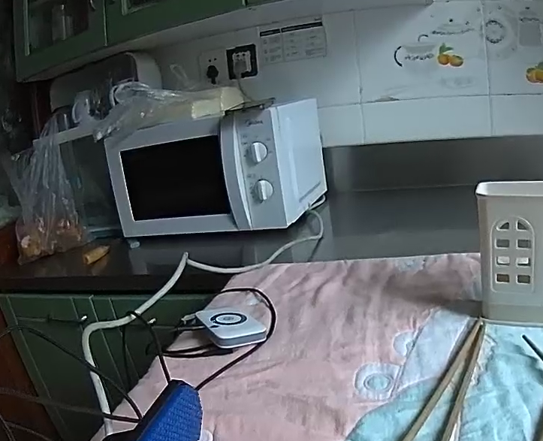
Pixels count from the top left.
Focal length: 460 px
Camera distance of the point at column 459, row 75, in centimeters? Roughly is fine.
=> 105 centimeters.
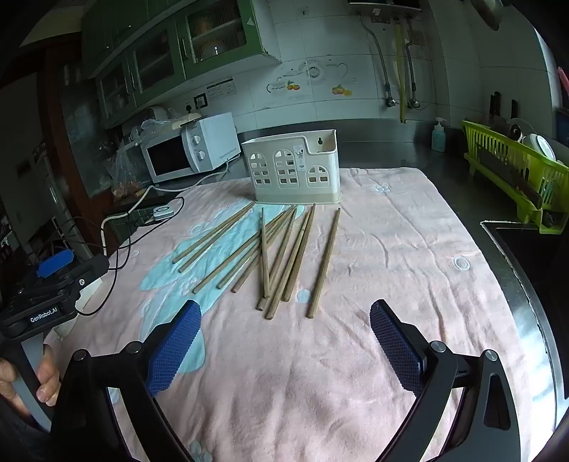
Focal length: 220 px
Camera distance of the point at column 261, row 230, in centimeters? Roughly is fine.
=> 38 centimeters.
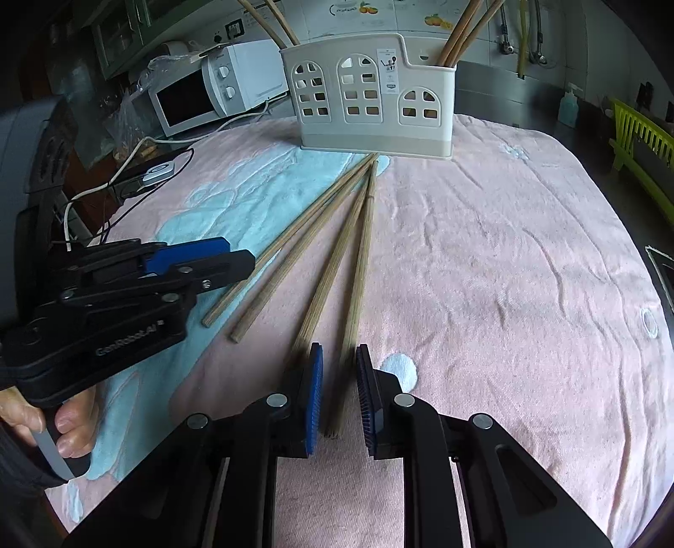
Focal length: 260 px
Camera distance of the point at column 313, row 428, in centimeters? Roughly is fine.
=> 7 centimeters.
